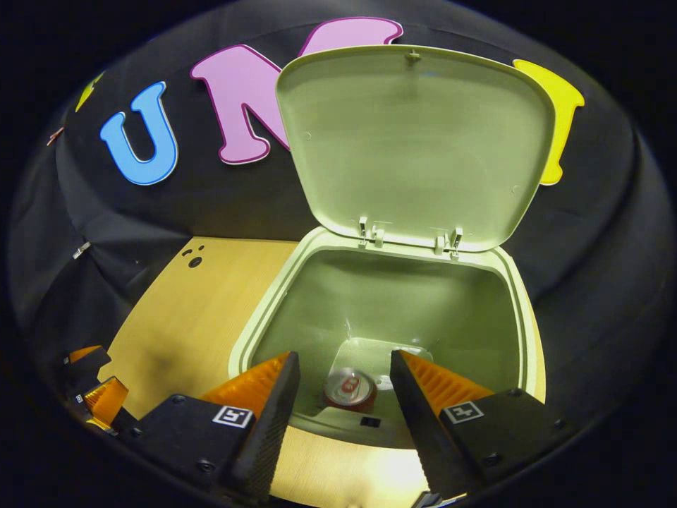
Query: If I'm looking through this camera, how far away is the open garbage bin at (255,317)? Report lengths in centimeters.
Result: about 15.1 cm
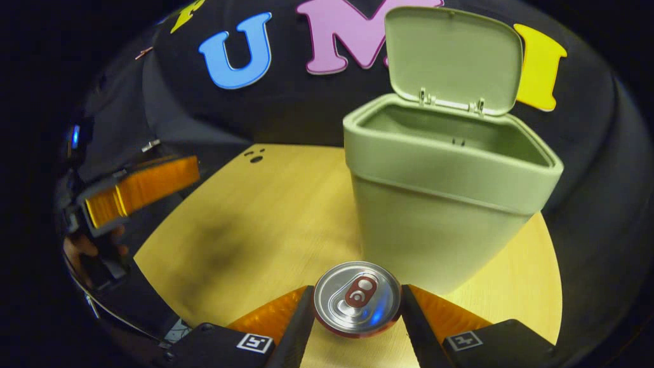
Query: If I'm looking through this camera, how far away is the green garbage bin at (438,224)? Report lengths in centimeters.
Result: about 15.3 cm
